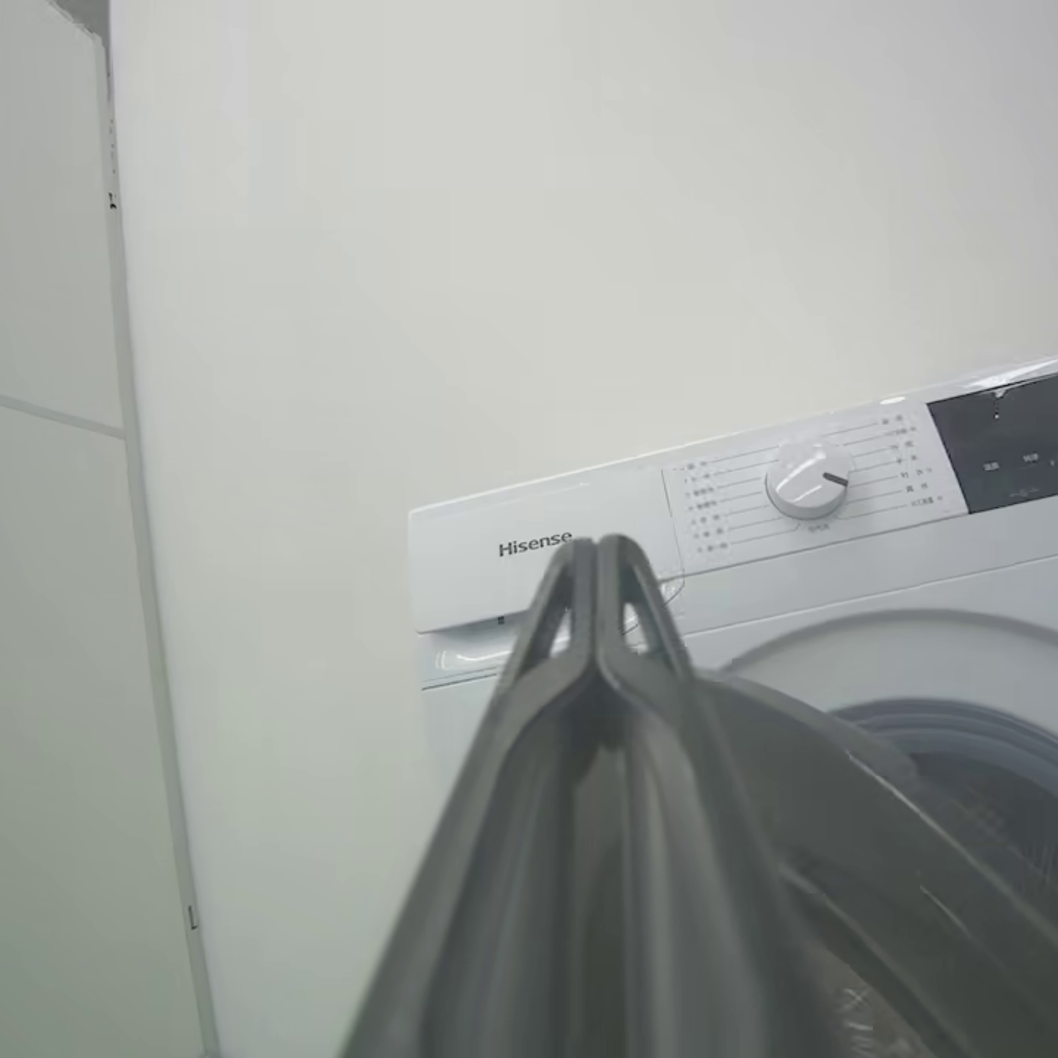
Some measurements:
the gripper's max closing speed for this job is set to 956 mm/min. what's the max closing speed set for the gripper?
956 mm/min

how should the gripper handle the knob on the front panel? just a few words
grip its sides and turn gently

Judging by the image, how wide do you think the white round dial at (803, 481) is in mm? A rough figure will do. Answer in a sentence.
To grasp the white round dial at (803, 481), the gripper must open about 54 mm.

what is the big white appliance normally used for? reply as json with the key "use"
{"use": "washing clothes"}

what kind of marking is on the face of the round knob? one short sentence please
it has a short dark line that works as a pointer.

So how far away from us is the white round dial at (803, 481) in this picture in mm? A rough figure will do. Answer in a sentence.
In this image, the depth of the white round dial at (803, 481) is roughly 496 mm.

